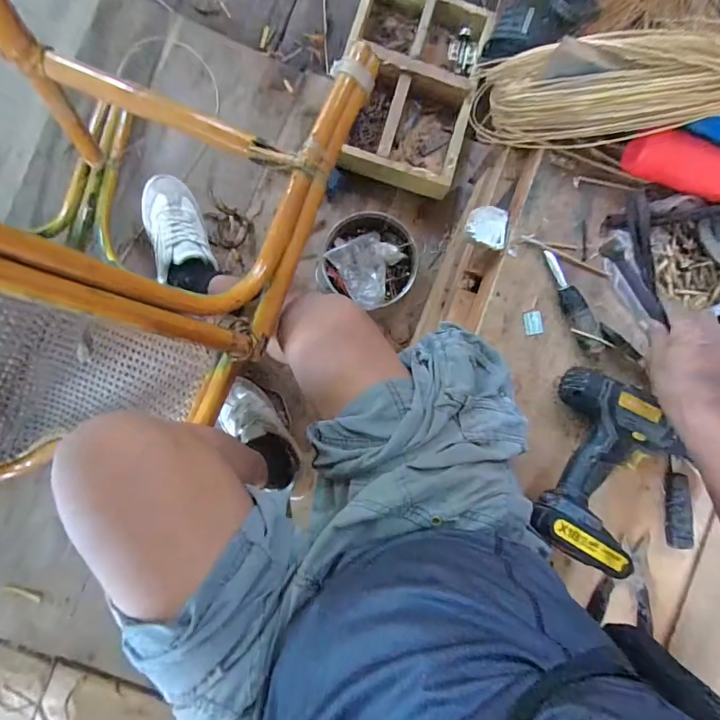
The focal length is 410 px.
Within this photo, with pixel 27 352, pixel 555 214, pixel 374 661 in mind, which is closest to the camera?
pixel 374 661

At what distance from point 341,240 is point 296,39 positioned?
42.3cm

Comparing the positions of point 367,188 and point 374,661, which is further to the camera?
point 367,188

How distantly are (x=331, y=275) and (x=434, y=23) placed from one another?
20.47 inches

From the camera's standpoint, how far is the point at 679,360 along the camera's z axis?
0.410 meters

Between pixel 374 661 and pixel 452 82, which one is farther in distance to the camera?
pixel 452 82

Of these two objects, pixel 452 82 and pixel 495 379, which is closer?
pixel 495 379

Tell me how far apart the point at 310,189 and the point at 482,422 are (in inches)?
12.90

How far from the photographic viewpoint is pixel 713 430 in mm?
370

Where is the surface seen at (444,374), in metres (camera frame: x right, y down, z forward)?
(0.093, 0.016, 0.450)

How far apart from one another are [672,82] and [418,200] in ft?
1.408

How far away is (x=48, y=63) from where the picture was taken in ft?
1.416

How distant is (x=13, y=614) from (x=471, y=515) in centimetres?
88.6

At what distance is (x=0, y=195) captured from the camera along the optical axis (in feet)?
2.588

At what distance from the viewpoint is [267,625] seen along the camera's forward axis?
1.093 ft

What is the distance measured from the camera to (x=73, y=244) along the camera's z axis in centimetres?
68.9

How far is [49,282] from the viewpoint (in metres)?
0.305

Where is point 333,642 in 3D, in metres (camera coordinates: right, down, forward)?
(-0.018, 0.189, 0.277)

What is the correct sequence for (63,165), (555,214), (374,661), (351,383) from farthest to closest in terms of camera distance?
(63,165) > (555,214) > (351,383) > (374,661)

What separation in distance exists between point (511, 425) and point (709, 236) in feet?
1.129

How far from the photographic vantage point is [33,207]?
0.762 m

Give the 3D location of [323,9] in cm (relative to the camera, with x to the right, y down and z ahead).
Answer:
(-7.3, -69.7, 82.1)

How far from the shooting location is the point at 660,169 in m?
0.484
